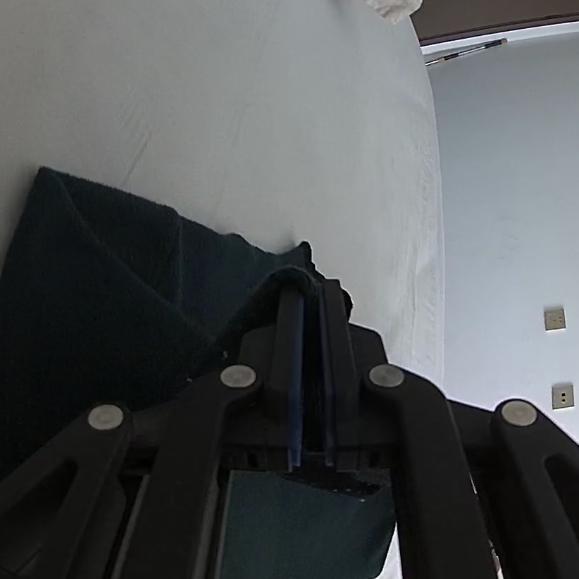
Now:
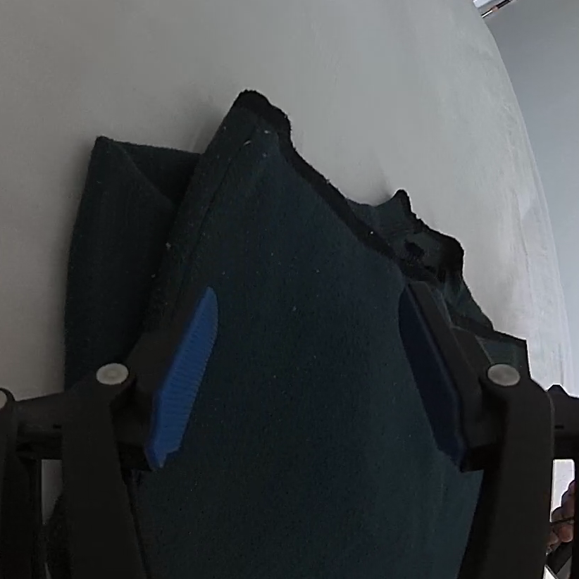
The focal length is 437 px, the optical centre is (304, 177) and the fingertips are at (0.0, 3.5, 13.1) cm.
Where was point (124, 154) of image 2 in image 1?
[61, 187]
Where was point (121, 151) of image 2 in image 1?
[59, 184]
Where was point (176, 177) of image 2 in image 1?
[105, 215]
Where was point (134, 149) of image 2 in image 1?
[71, 181]
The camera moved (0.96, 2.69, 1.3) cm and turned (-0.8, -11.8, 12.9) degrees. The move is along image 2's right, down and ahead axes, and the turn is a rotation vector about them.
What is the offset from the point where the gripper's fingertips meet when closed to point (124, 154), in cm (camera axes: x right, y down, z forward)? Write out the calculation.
Match in image 1: (61, 187)
Lens distortion: too large to triangulate
Depth ≈ 15.0 cm
Right of the camera ≈ -6.6 cm
Down from the camera ≈ -0.9 cm
From the fingertips = (right, down, depth) - fingertips = (-6.6, -0.9, 15.0) - (0.0, 3.5, 13.1) = (-6.6, -4.4, 1.9) cm
Would closing now pinch that exact spot? no
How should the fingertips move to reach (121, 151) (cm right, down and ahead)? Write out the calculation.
Match in image 1: (59, 184)
Lens distortion: too large to triangulate
Depth ≈ 15.0 cm
Right of the camera ≈ -6.7 cm
Down from the camera ≈ -1.0 cm
From the fingertips = (right, down, depth) - fingertips = (-6.7, -1.0, 15.0) - (0.0, 3.5, 13.1) = (-6.7, -4.5, 1.9) cm
Would closing now pinch that exact spot? no
